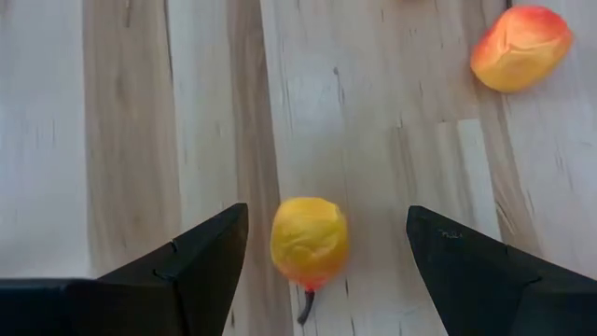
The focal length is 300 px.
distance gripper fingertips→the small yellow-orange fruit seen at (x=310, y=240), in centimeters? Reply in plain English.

Straight-line range from the fingertips to the small yellow-orange fruit seen at (x=310, y=240): 1.1 centimeters.

